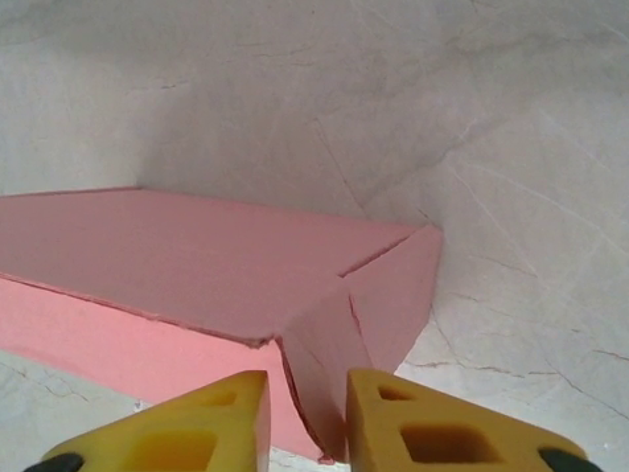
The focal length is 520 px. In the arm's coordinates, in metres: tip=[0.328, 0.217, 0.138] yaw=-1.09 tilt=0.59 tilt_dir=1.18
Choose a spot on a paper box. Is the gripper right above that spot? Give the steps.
Paper box: pixel (152, 294)
Where the gripper would land: (314, 390)
Gap right in the picture ≈ -0.031 m
Gap up in the picture ≈ 0.017 m
Picture right, in the arm's axes = (cos(yaw), sin(yaw)) = (cos(-1.09), sin(-1.09)) = (0.462, -0.887)
Picture up, in the arm's axes = (-sin(yaw), cos(yaw)) = (0.887, 0.462)
Move = gap right · picture right + gap up · picture up = -0.031 · (0.462, -0.887) + 0.017 · (0.887, 0.462) = (0.001, 0.035) m
Target = tip + move = (0.328, 0.217) + (0.001, 0.035) = (0.329, 0.252) m
Length of the move = √(0.001² + 0.035²) = 0.035 m
Lined up (within 0.02 m)? 0.035 ≥ 0.02, so no
